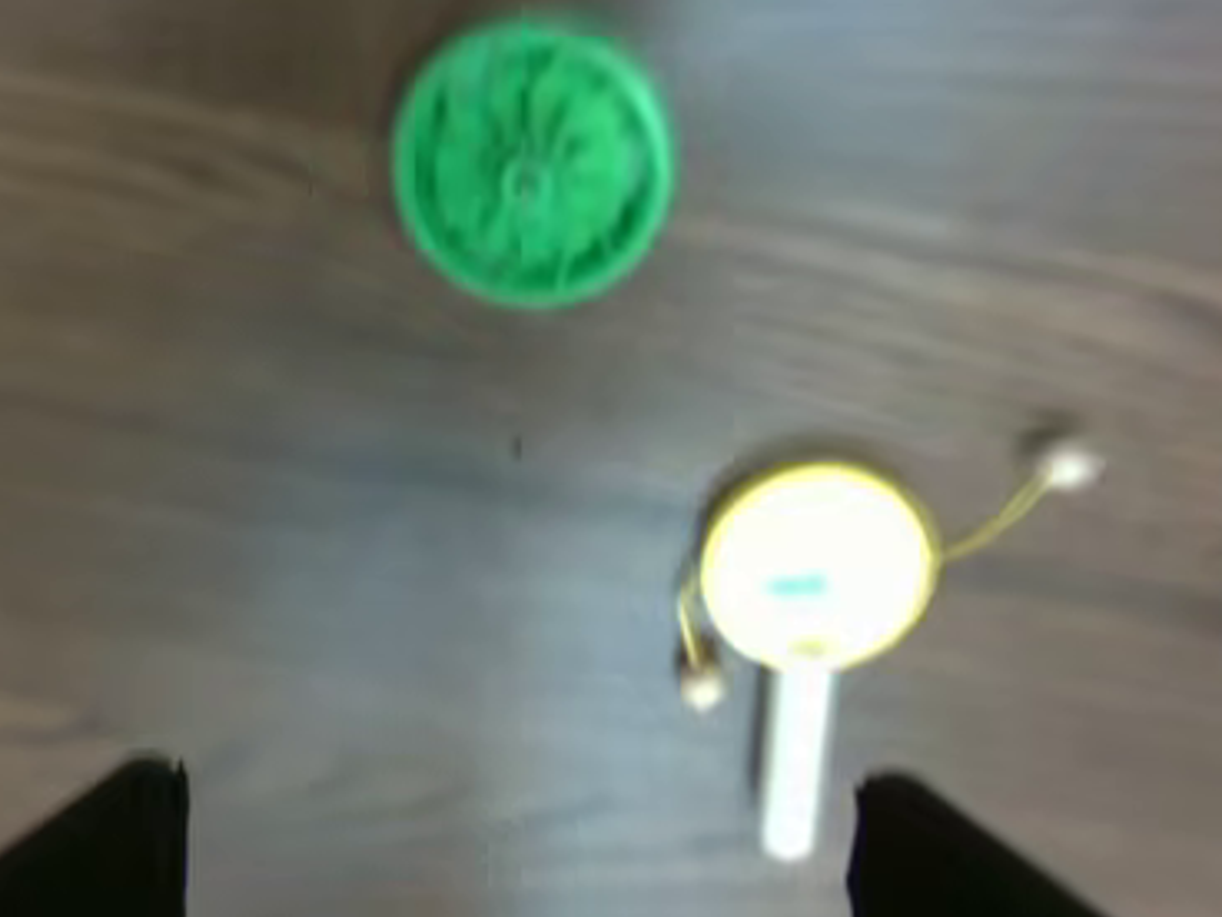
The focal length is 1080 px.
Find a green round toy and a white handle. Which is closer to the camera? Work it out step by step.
Green round toy: at (532, 121), depth ≈ 18.8 cm
White handle: at (798, 702), depth ≈ 25.1 cm
Compare the depths: 18.8 < 25.1
Answer: green round toy
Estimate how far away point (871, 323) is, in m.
0.224
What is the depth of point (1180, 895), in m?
0.286
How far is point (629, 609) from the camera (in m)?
0.257
